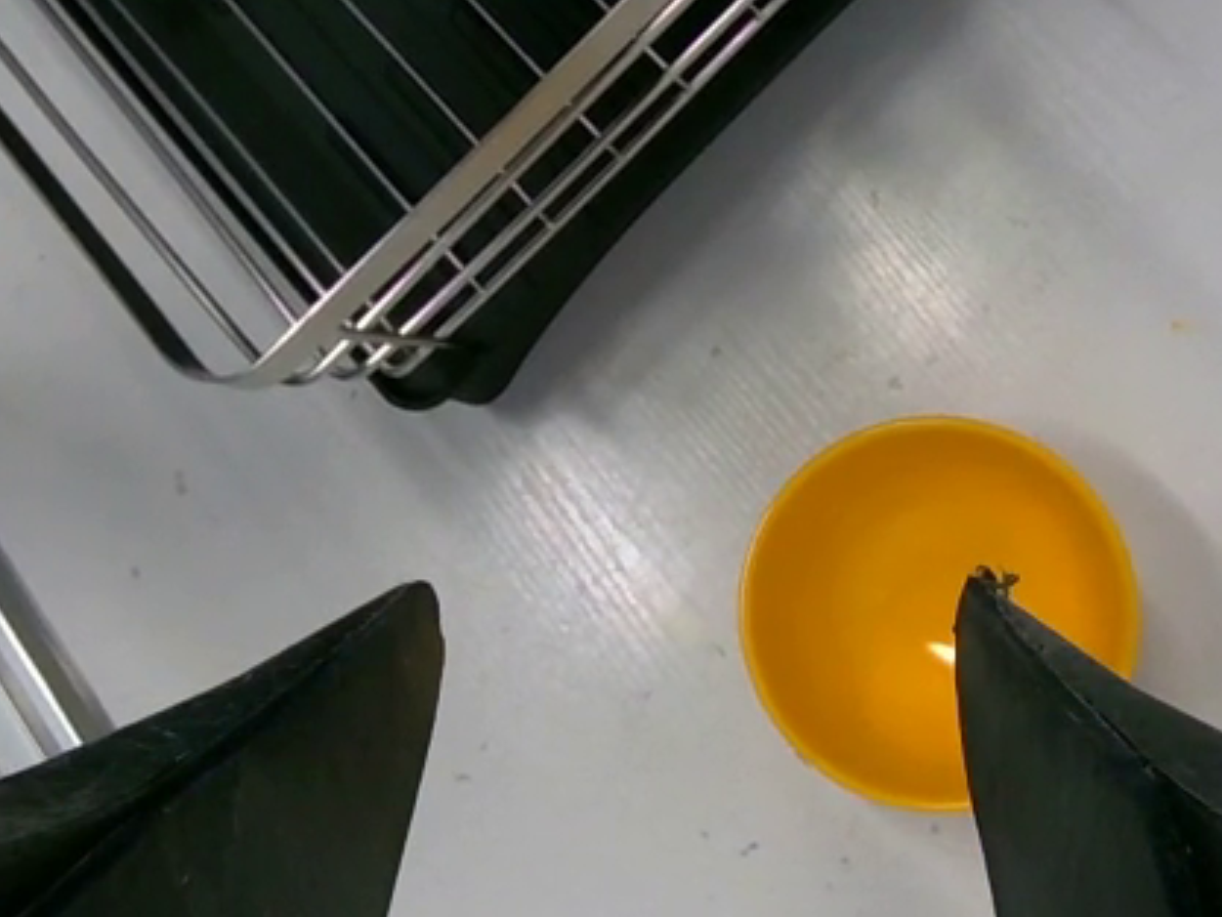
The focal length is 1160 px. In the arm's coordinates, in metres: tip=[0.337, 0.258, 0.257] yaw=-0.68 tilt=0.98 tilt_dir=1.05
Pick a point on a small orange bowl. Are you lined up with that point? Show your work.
Small orange bowl: at (874, 534)
Where the gripper would land if lowered straight down: (894, 588)
Gap right in the image ~ -0.005 m
Gap up in the image ~ 0.016 m
Image right, in the arm's axes = (cos(yaw), sin(yaw)) = (cos(-0.68), sin(-0.68)) = (0.778, -0.629)
Image up, in the arm's axes = (-sin(yaw), cos(yaw)) = (0.629, 0.778)
Move = gap right * image right + gap up * image up = -0.005 * (0.778, -0.629) + 0.016 * (0.629, 0.778) = (0.006, 0.016) m
Goal = tip + move = (0.337, 0.258) + (0.006, 0.016) = (0.343, 0.274) m
Distance to move = sqrt(0.006**2 + 0.016**2) = 0.017 m
Lined up (within 0.02 m)? 0.017 < 0.02, so yes
